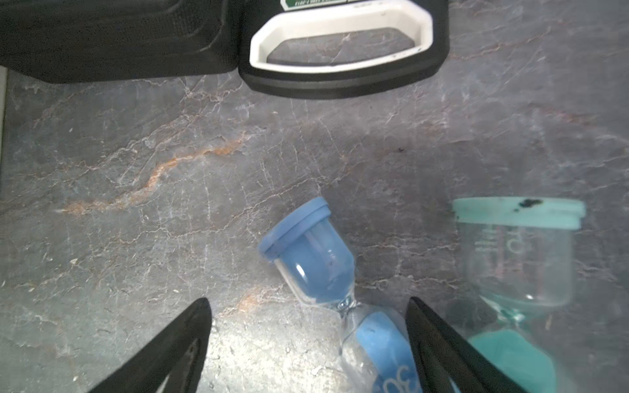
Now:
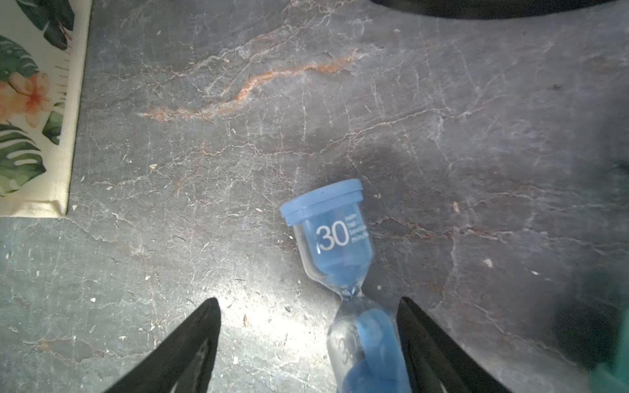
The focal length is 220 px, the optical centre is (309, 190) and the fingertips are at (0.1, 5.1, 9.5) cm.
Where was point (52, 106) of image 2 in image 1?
out of view
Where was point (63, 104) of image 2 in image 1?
out of view
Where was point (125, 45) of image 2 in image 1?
[40, 144]
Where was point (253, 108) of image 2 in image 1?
[162, 193]
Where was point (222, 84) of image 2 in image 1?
[133, 173]
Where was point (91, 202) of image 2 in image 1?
[13, 307]
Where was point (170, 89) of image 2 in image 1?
[85, 183]
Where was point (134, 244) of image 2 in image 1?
[60, 344]
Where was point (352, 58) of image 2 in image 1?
[242, 140]
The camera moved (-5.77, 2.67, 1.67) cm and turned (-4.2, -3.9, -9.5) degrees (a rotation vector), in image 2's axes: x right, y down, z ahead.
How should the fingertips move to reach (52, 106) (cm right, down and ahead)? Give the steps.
In image 1: out of view, so can't triangulate
Depth: about 18.4 cm
Right of the camera: about -21.6 cm
Down from the camera: about -6.5 cm
From the fingertips = (right, down, depth) - fingertips = (-21.6, -6.5, 18.4) - (0.1, 5.1, 9.5) = (-21.7, -11.6, 8.9) cm
If I closed now, would that point be between the fingertips? no
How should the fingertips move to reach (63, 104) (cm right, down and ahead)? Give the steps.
In image 1: out of view, so can't triangulate
Depth: about 19.0 cm
Right of the camera: about -21.3 cm
Down from the camera: about -6.9 cm
From the fingertips = (right, down, depth) - fingertips = (-21.3, -6.9, 19.0) - (0.1, 5.1, 9.5) = (-21.4, -12.0, 9.5) cm
If I closed now, would that point be between the fingertips? no
